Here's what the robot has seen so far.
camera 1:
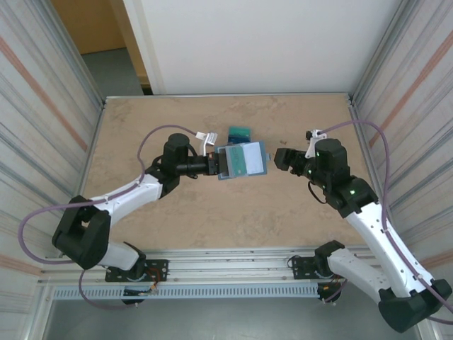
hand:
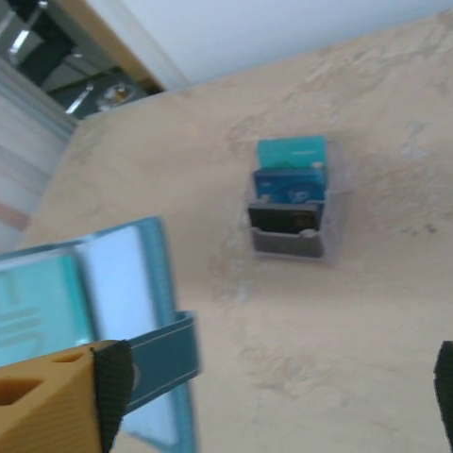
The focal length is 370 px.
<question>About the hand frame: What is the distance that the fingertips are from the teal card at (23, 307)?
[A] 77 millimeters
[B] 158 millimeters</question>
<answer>B</answer>
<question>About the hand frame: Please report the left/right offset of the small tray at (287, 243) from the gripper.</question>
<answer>Right: 4 millimeters</answer>
